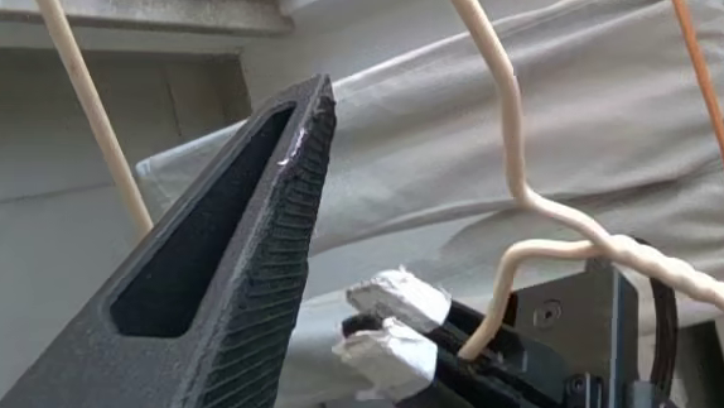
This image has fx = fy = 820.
(1) Compute the depth of pixel x=27, y=111 in camera coordinates.
A: 1.61 m
B: 0.76 m
Solution: A
(2) Give the depth of pixel x=115, y=29 relative to the camera.
A: 1.50 m
B: 0.40 m
C: 0.77 m
Solution: A
(3) What's the z-distance of pixel x=706, y=190 from the camera?
A: 0.85 m
B: 1.79 m
C: 3.77 m
D: 7.95 m
Solution: A
(4) Pixel x=228, y=10 or pixel x=628, y=106: which one is farther away from the camera?
A: pixel x=628, y=106
B: pixel x=228, y=10
Solution: B
(5) Depth to pixel x=3, y=311, please.
A: 1.00 m
B: 1.50 m
C: 3.44 m
D: 2.27 m
Solution: B
(6) how far between pixel x=4, y=263 and pixel x=628, y=106
A: 0.54 m
B: 1.12 m
Solution: B
